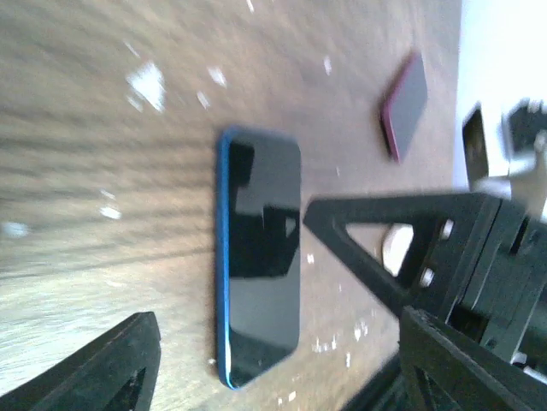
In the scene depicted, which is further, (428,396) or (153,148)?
(153,148)

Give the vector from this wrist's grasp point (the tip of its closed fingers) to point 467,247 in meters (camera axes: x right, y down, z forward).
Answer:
(0.073, -0.019, 0.034)

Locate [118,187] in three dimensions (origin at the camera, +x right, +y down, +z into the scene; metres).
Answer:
(-0.067, -0.009, 0.141)

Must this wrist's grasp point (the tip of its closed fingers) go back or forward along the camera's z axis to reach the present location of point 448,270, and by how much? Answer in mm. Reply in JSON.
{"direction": "forward", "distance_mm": 36}

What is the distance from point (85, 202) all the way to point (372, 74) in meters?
0.289

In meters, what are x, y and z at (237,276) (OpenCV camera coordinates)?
(-0.022, 0.038, 0.189)

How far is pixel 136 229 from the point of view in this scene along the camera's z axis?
148mm

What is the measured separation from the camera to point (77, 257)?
5.11 inches

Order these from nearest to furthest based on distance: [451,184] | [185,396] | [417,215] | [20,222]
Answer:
[20,222], [417,215], [185,396], [451,184]

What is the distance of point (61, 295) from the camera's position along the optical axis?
0.126m

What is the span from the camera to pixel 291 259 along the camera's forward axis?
0.746 ft

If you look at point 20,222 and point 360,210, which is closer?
point 20,222

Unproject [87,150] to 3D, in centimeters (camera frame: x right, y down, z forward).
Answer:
(-7.4, -2.3, 13.0)

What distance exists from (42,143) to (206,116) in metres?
0.077

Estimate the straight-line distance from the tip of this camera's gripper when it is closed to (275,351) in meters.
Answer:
0.138

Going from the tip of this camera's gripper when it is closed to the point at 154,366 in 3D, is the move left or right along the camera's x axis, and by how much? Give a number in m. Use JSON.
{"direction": "left", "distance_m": 0.034}

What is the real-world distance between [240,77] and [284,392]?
0.219m

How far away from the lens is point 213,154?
0.590 feet

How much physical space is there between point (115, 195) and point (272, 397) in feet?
0.589

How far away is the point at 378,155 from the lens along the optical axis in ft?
1.147

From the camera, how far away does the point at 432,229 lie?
5.59 inches

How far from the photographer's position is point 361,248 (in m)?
0.157

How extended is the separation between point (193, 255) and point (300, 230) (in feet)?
0.316

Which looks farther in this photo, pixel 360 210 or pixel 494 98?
pixel 494 98

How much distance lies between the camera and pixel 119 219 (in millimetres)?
142

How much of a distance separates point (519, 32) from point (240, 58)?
65.7cm

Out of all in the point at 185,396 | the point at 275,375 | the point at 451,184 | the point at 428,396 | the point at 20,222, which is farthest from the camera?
the point at 451,184
